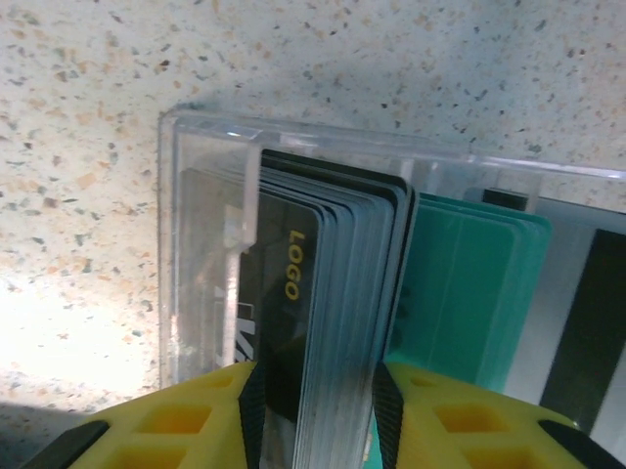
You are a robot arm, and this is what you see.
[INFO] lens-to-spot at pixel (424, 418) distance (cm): 6.3
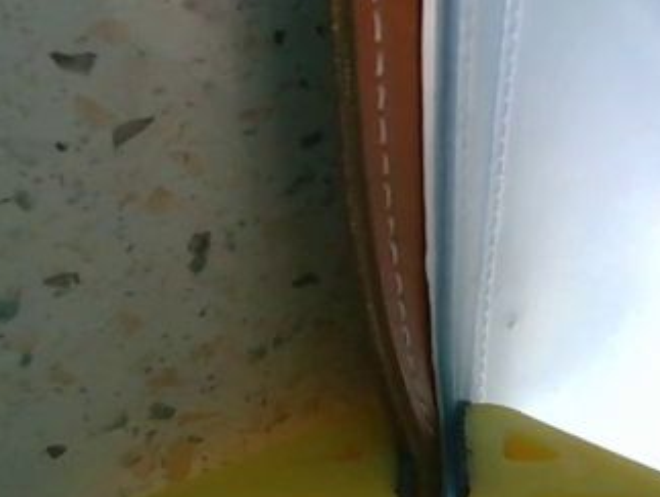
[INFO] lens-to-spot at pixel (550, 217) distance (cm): 8.8
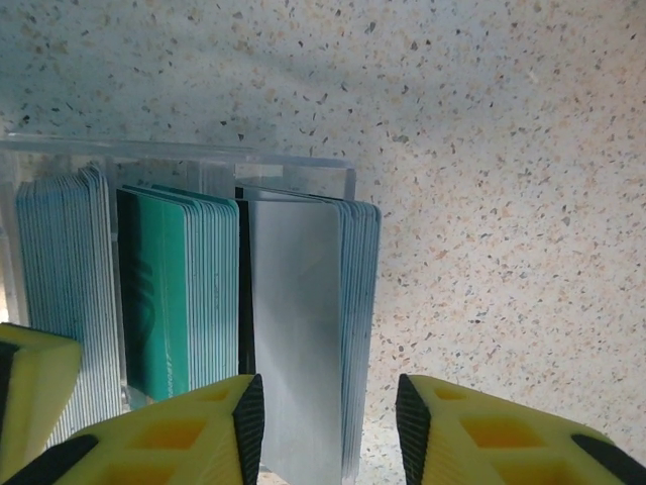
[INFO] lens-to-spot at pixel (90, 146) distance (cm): 15.0
